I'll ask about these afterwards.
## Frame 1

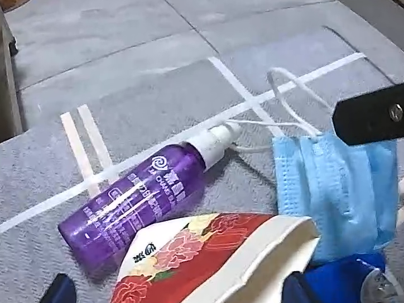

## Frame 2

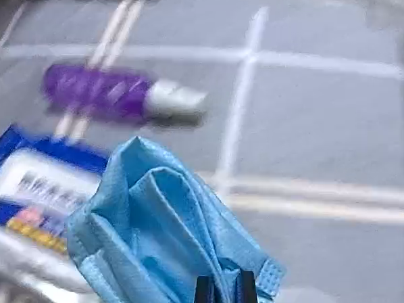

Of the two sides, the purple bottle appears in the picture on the left.
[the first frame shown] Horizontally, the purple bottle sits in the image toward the left.
